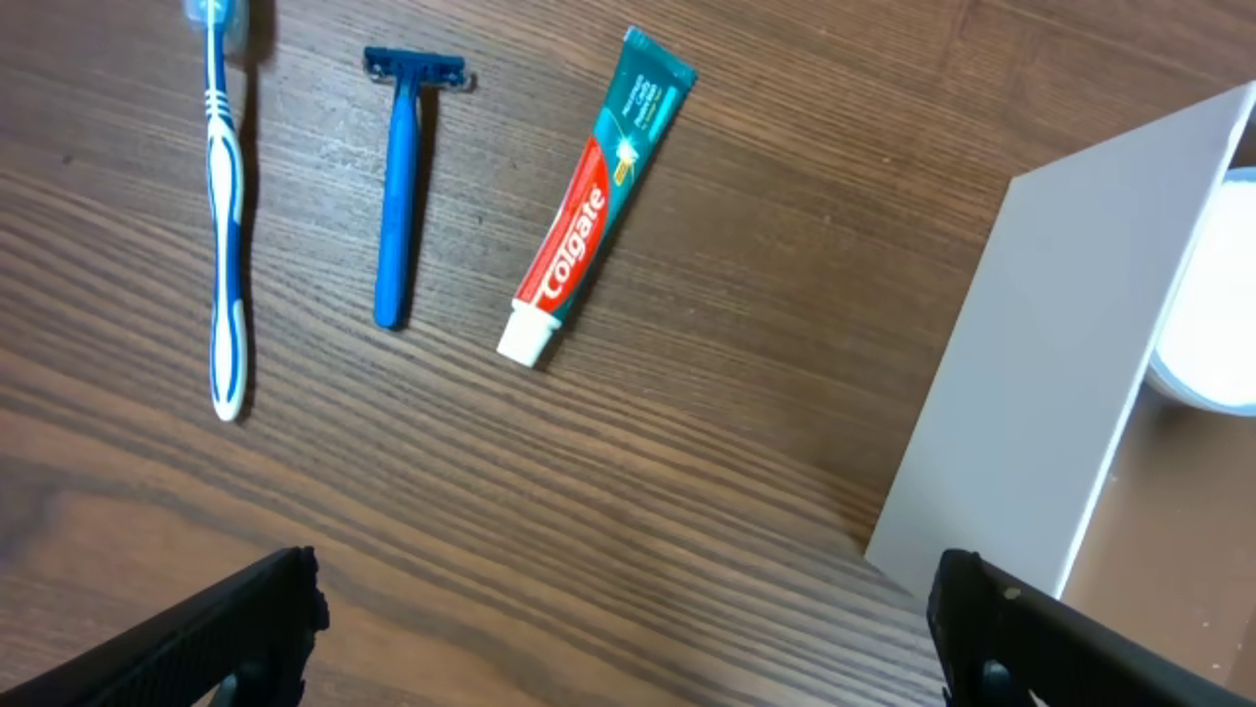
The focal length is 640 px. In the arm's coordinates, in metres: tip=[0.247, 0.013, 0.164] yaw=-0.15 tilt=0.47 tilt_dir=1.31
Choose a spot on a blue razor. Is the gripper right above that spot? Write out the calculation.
Blue razor: pixel (417, 69)
Going straight down, the gripper lands at: (602, 440)
Gap right in the image ≈ -0.077 m
Gap up in the image ≈ 0.151 m
Image right, in the arm's axes = (cos(yaw), sin(yaw)) = (cos(-0.15), sin(-0.15)) = (0.989, -0.149)
Image up, in the arm's axes = (-sin(yaw), cos(yaw)) = (0.149, 0.989)
Move = gap right · image right + gap up · image up = -0.077 · (0.989, -0.149) + 0.151 · (0.149, 0.989) = (-0.054, 0.161) m
New position = tip + move = (0.247, 0.013) + (-0.054, 0.161) = (0.193, 0.174) m
Length of the move = √((-0.054)² + 0.161²) = 0.170 m
Lined up (within 0.02 m)? 0.170 ≥ 0.02, so no
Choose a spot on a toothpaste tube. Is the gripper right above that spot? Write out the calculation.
Toothpaste tube: pixel (652, 81)
Going straight down, the gripper lands at: (602, 440)
Gap right in the image ≈ 0.018 m
Gap up in the image ≈ 0.149 m
Image right, in the arm's axes = (cos(yaw), sin(yaw)) = (cos(-0.15), sin(-0.15)) = (0.989, -0.149)
Image up, in the arm's axes = (-sin(yaw), cos(yaw)) = (0.149, 0.989)
Move = gap right · image right + gap up · image up = 0.018 · (0.989, -0.149) + 0.149 · (0.149, 0.989) = (0.040, 0.145) m
New position = tip + move = (0.247, 0.013) + (0.040, 0.145) = (0.287, 0.158) m
Length of the move = √(0.040² + 0.145²) = 0.150 m
Lined up (within 0.02 m)? 0.150 ≥ 0.02, so no
